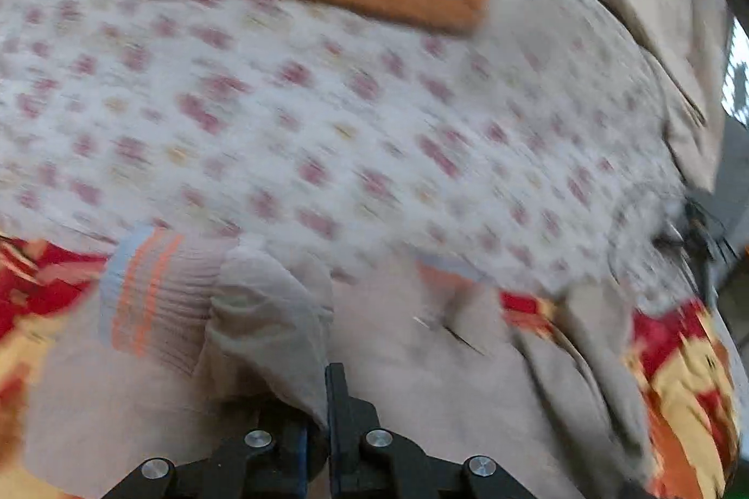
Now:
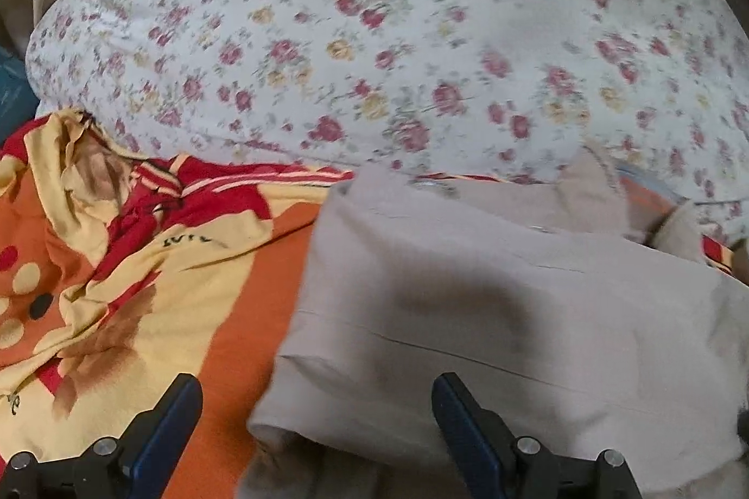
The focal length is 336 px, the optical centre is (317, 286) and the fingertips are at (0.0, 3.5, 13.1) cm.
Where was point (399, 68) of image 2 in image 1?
[226, 176]
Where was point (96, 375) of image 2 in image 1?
out of view
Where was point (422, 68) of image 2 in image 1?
[247, 176]
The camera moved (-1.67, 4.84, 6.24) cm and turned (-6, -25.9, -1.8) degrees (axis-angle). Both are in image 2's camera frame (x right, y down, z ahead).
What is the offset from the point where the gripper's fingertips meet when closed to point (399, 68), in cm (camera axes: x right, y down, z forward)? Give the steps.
In image 1: (226, 176)
Lens distortion: too large to triangulate
Estimated depth ~ 24.2 cm
Right of the camera ~ 7.2 cm
Down from the camera ~ -19.1 cm
Offset = (right, down, depth) - fingertips = (7.2, -19.1, 24.2) - (0.0, 3.5, 13.1) = (7.2, -22.6, 11.1) cm
Between the fingers? no
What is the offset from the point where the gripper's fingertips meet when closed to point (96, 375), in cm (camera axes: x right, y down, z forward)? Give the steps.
In image 1: out of view, so can't triangulate
Estimated depth ~ 17.8 cm
Right of the camera ~ -14.3 cm
Down from the camera ~ 5.7 cm
Offset = (right, down, depth) - fingertips = (-14.3, 5.7, 17.8) - (0.0, 3.5, 13.1) = (-14.3, 2.2, 4.7) cm
Between the fingers? no
